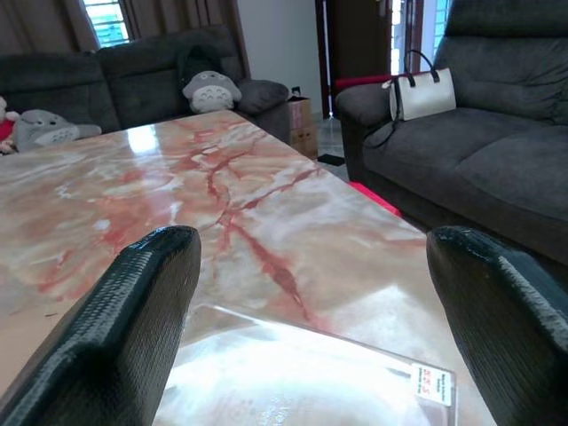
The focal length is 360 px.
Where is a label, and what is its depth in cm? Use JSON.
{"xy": [432, 385], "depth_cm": 19.7}
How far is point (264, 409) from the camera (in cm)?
19.6
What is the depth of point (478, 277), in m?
0.076
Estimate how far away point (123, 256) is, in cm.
7.6
